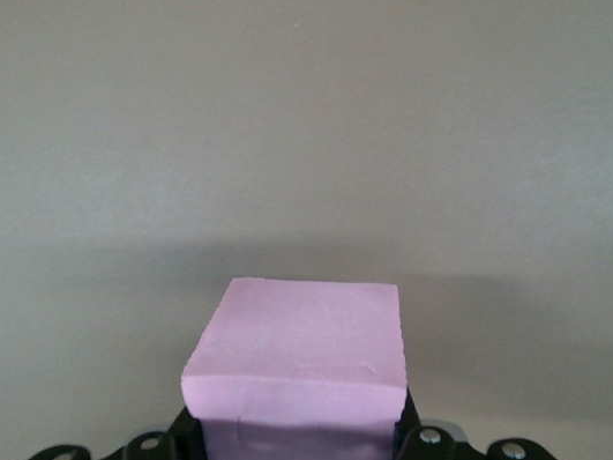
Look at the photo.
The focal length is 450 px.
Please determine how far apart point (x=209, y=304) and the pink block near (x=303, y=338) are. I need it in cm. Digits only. 17.5
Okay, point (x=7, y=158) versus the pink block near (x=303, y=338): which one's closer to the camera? pink block near (x=303, y=338)
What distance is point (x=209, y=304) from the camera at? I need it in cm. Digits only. 29.6
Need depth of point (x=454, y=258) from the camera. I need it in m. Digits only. 0.256
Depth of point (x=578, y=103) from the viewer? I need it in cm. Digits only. 23.6
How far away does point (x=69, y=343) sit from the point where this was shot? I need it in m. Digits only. 0.324
